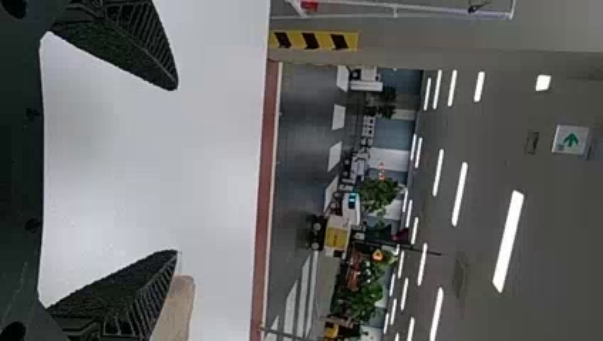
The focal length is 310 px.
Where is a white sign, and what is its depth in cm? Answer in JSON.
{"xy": [582, 131], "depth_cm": 244.1}
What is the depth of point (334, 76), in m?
6.164
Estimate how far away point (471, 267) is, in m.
4.806
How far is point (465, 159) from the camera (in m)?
5.900
